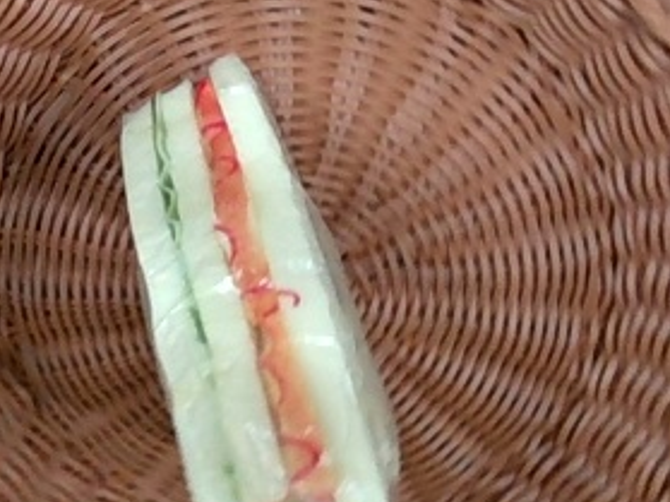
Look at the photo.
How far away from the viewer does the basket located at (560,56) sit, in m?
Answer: Around 0.313 metres.
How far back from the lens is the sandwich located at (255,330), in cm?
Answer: Around 24.7 centimetres.
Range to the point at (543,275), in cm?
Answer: Around 33.4 centimetres.
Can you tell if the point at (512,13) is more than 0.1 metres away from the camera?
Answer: Yes.
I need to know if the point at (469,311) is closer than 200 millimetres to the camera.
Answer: No.
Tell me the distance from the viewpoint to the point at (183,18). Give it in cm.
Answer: Around 30.6 centimetres.
